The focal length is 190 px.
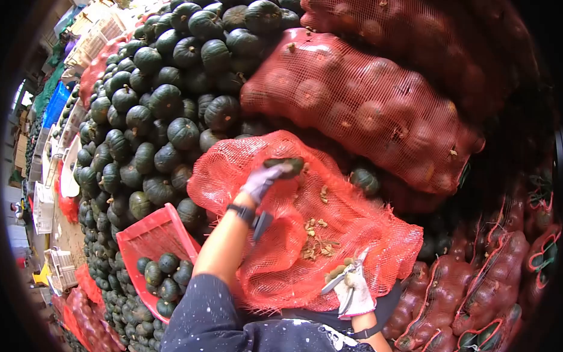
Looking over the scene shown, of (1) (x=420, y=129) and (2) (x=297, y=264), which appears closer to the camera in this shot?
(1) (x=420, y=129)

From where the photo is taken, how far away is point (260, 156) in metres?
0.435

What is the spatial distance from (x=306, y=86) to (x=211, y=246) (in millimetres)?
418

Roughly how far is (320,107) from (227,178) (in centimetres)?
29.0

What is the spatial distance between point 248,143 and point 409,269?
0.515 meters

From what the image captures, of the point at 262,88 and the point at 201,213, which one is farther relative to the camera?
the point at 201,213

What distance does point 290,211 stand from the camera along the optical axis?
435mm

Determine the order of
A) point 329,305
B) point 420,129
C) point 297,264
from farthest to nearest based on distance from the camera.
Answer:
1. point 297,264
2. point 329,305
3. point 420,129

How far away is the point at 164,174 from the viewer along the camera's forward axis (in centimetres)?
51.7

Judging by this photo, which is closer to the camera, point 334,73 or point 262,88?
point 334,73

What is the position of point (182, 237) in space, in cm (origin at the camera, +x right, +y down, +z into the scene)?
(-27.8, 17.5, 44.8)

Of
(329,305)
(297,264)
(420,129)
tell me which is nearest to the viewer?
(420,129)

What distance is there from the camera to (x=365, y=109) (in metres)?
0.389

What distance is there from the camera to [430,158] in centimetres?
35.8

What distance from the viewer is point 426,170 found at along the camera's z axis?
1.226ft

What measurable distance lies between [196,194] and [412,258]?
61.6 cm

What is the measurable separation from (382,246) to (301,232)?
0.216 metres

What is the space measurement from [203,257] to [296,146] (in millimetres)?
332

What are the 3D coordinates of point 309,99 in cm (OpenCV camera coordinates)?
(6.8, -18.6, 42.1)

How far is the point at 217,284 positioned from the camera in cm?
25.5

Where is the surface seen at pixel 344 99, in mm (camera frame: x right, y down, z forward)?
(150, -185, 402)

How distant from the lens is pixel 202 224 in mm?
611

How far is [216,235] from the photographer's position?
1.139 ft
